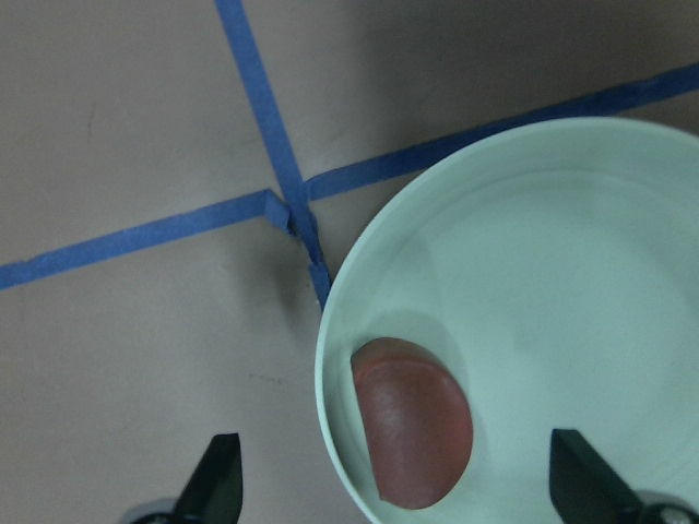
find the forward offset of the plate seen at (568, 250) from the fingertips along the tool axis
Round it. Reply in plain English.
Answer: Around 2 in forward.
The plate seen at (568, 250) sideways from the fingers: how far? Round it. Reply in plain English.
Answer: Roughly 3 in right for the plate seen at (568, 250).
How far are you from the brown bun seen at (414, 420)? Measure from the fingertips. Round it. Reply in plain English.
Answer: I'd put it at 1 in.
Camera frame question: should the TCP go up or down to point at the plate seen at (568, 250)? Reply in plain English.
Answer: Camera frame says up.
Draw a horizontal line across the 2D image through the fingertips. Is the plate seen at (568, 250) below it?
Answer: No.
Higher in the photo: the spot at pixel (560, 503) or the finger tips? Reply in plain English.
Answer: In the photo, the finger tips appear higher than the spot at pixel (560, 503).
